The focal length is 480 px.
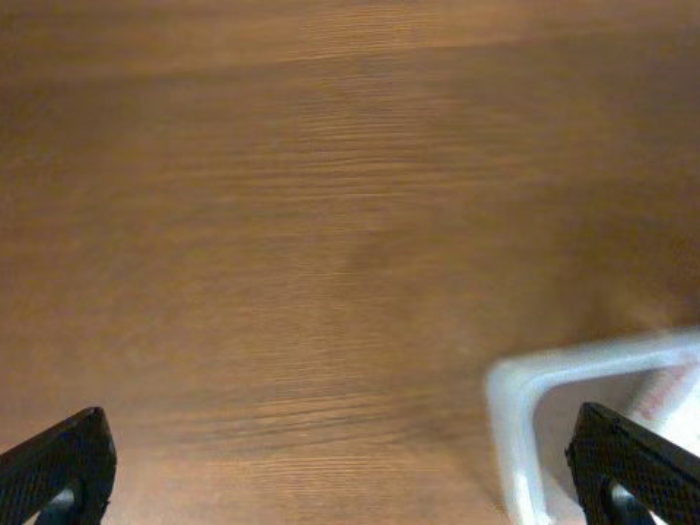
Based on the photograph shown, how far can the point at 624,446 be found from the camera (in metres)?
0.078

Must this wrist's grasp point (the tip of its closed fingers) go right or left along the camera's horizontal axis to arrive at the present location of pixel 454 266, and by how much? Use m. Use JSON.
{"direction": "right", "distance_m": 0.074}

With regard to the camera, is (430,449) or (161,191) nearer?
(430,449)

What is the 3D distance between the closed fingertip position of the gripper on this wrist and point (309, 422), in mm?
241

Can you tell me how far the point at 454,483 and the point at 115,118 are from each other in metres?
0.354

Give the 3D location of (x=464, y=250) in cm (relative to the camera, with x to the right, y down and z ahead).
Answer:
(7.9, -0.9, 33.0)

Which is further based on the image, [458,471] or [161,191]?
[161,191]

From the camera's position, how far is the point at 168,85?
0.349 meters

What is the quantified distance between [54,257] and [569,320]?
1.204 feet

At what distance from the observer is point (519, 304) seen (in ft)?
1.066

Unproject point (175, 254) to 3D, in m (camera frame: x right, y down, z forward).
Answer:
(-0.124, -0.006, 0.337)

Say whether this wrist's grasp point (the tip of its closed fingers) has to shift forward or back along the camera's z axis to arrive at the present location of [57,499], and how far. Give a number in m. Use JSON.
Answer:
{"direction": "back", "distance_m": 0.018}

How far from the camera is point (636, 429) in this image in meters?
0.080

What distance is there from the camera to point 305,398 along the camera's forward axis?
1.063ft

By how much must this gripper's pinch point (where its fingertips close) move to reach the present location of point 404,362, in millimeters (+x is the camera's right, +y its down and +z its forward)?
(39, 34, 229)

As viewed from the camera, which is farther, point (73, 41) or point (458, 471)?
point (73, 41)

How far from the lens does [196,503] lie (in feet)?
1.050

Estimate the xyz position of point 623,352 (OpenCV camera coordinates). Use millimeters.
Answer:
(185, 61, 319)

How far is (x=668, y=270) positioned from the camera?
32.3 centimetres

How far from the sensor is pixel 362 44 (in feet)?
1.137

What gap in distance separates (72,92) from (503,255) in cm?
33.9

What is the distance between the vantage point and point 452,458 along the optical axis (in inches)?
12.48

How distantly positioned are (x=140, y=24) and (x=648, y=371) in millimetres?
441

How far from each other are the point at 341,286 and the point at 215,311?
0.091 metres

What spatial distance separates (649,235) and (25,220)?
0.446m
